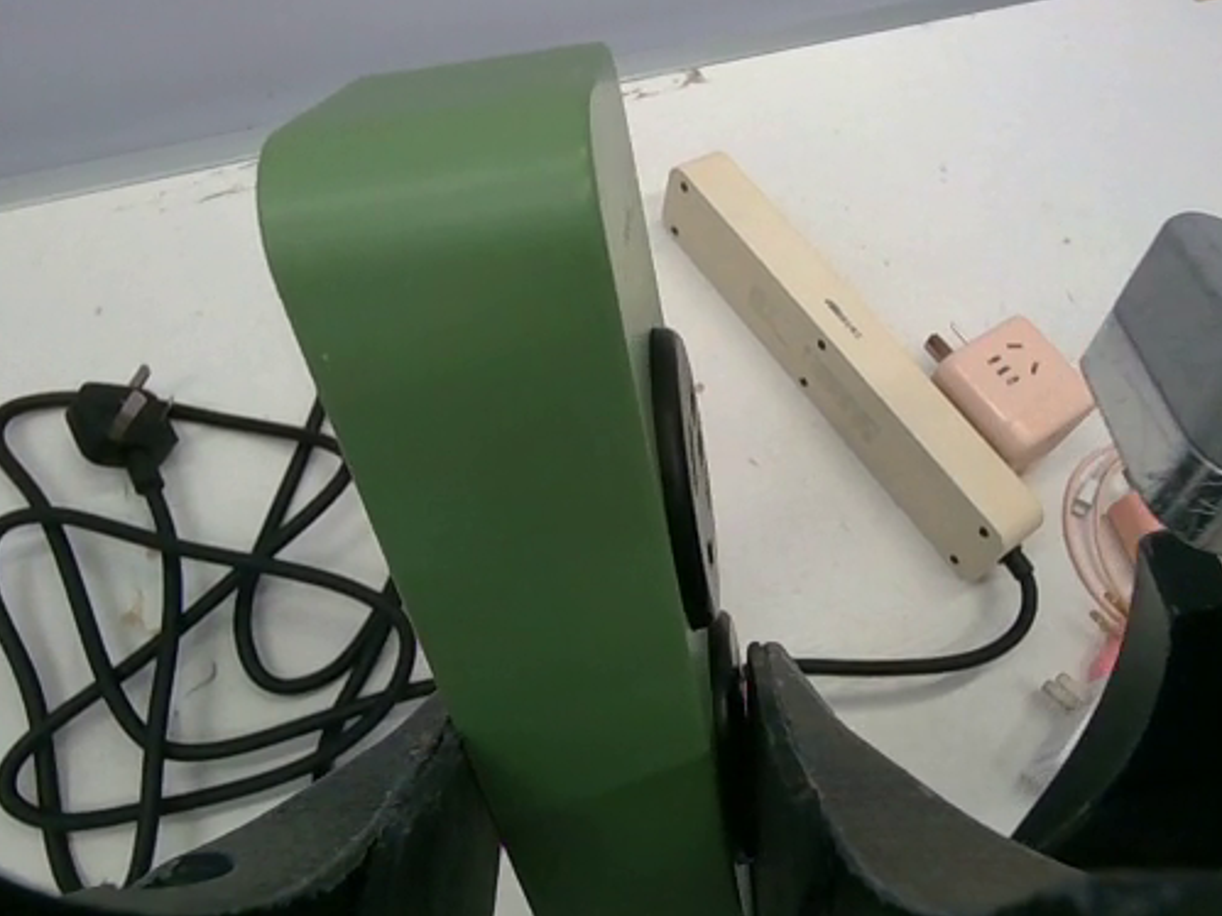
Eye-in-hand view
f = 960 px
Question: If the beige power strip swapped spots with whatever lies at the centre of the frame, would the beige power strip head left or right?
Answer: left

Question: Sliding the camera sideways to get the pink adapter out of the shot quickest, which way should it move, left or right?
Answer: left

